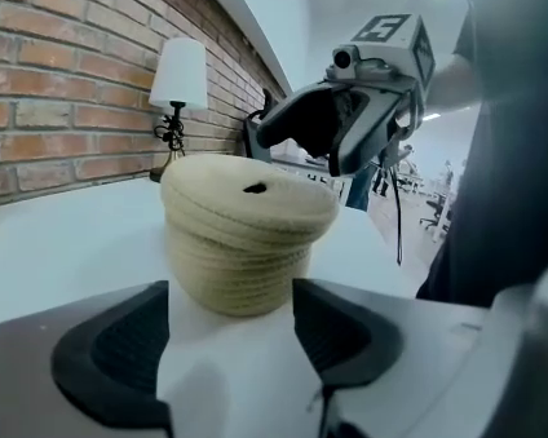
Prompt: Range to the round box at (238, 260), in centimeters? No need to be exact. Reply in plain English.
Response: Maybe 13 cm.

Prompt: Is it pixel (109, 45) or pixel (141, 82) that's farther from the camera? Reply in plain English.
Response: Pixel (141, 82), I'd say.

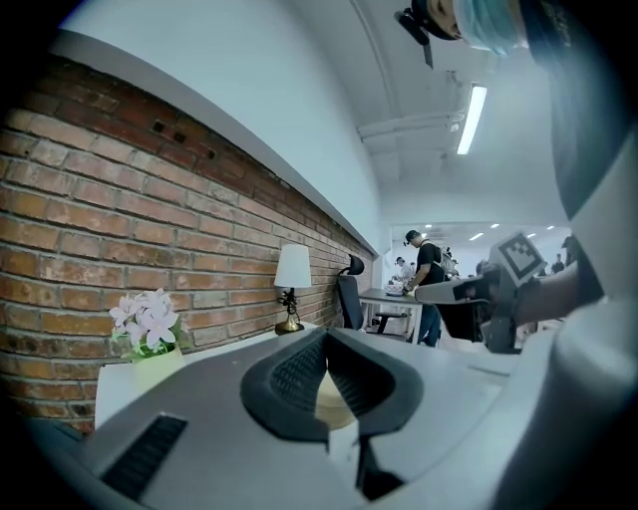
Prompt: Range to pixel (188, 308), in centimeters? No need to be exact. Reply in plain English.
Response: Maybe 35 cm.

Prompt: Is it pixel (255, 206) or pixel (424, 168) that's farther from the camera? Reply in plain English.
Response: Pixel (424, 168), I'd say.

